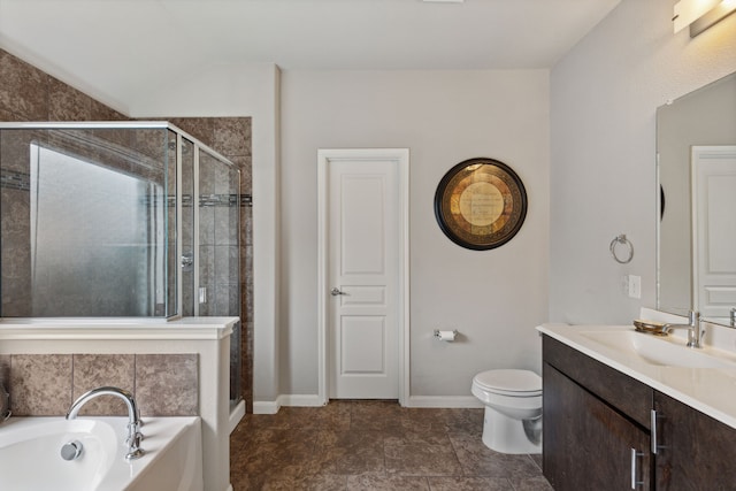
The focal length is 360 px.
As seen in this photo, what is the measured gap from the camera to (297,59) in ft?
9.02

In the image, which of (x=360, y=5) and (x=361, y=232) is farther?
(x=361, y=232)

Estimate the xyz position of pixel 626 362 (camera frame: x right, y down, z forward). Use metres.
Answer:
(0.94, 0.43, 1.32)

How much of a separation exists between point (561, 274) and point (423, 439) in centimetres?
157

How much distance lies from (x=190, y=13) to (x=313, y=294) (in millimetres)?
2066

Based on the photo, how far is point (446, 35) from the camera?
7.97 feet

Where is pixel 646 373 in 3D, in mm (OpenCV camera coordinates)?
(936, 429, 1216)

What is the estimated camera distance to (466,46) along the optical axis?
2576 millimetres

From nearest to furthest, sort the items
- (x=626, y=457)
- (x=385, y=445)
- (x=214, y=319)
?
1. (x=626, y=457)
2. (x=214, y=319)
3. (x=385, y=445)

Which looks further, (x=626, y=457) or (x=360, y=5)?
(x=360, y=5)

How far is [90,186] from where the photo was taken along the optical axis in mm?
1998

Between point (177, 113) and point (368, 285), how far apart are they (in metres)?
2.05

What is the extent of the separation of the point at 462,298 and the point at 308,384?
1.43 m

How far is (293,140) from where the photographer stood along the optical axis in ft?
9.60

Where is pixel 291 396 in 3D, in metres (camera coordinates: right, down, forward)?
(-0.61, 1.21, 2.91)

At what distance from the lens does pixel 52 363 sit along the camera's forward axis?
1.70m

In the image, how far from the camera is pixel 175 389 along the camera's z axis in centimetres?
168

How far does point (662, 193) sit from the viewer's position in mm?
1796

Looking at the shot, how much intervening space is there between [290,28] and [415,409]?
2898 mm

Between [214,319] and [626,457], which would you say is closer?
[626,457]

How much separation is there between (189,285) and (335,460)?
4.53ft

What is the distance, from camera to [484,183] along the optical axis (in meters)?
2.90

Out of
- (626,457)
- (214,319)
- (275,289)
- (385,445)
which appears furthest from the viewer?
(275,289)
